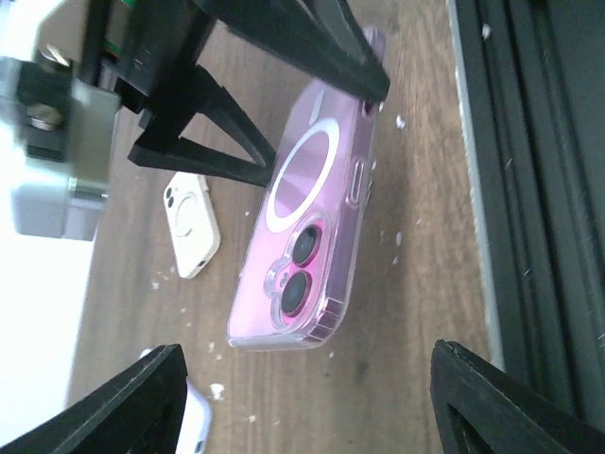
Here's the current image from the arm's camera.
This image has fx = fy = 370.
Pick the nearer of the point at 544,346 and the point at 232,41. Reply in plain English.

Going with the point at 544,346.

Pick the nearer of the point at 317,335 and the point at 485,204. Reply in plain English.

Going with the point at 317,335.

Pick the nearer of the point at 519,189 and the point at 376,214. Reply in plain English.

Going with the point at 519,189.

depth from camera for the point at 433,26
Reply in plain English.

Maybe 11.0 inches.

